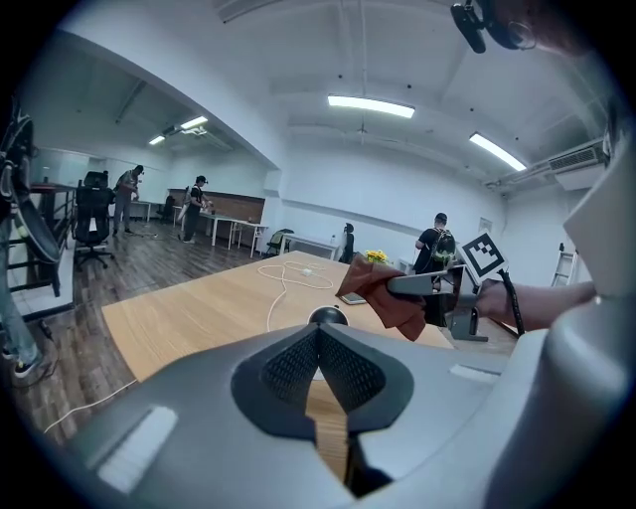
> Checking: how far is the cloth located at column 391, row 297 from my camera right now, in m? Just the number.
0.237
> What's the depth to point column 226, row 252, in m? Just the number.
3.123
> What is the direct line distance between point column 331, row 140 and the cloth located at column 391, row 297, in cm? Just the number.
383.9
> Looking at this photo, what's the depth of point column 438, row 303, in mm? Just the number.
195
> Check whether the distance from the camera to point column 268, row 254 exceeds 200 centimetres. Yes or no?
yes
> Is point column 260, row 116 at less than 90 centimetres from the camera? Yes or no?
no
